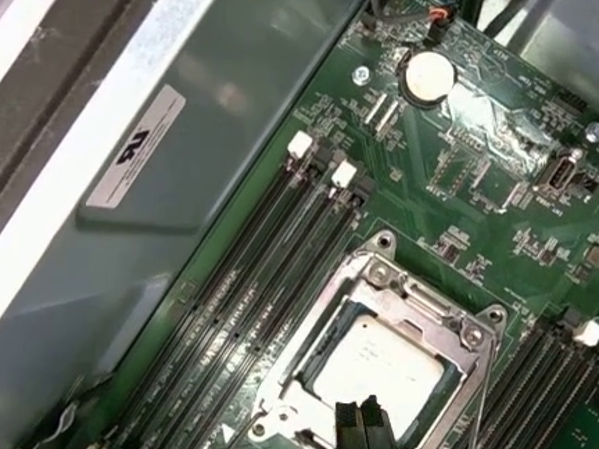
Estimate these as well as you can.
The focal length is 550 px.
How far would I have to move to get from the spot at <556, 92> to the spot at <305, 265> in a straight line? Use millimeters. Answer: Straight line: 128 millimeters.
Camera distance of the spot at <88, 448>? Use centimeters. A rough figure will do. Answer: Roughly 21 centimeters.
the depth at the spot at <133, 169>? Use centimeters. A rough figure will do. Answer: I'd estimate 13 centimeters.
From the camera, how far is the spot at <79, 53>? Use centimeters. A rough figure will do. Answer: About 8 centimeters from the camera.
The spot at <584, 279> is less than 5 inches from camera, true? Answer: No.
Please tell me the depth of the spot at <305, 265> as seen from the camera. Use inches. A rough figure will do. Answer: Somewhere near 9 inches.
